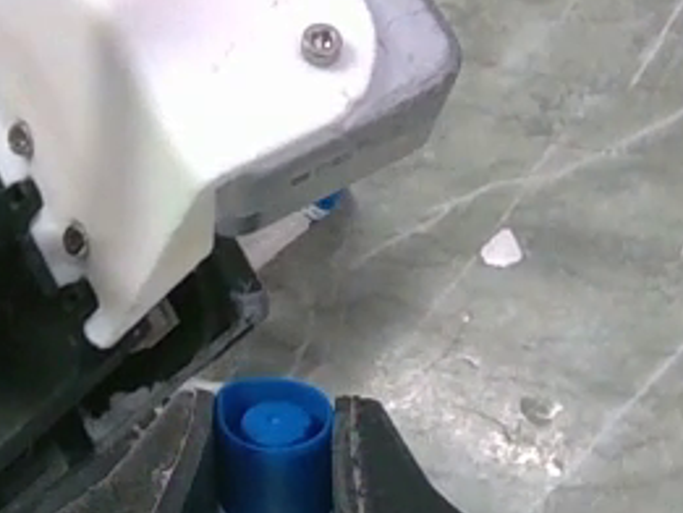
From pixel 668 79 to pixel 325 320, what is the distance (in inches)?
4.16

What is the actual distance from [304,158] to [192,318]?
55mm

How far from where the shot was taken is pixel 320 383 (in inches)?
11.96

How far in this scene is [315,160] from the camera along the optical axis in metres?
0.156

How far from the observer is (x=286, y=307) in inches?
12.06

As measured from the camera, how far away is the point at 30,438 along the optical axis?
18.4 cm

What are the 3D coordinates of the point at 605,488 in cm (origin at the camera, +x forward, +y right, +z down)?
(27.3, 6.3, 5.6)

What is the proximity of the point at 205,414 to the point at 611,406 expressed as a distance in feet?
0.525

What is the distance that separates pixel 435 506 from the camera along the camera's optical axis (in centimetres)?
10.1

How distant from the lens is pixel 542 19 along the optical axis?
0.890ft

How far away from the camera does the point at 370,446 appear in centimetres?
11.9

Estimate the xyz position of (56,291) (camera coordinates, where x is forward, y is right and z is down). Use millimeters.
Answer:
(183, -46, 6)

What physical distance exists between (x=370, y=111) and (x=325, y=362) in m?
0.156

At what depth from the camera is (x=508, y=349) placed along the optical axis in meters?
0.280

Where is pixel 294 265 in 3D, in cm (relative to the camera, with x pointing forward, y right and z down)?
(30.4, -1.3, 0.3)

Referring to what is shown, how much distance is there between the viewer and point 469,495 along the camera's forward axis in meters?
0.287

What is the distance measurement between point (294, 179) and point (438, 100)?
2.4 cm

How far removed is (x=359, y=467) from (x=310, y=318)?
19.1 centimetres
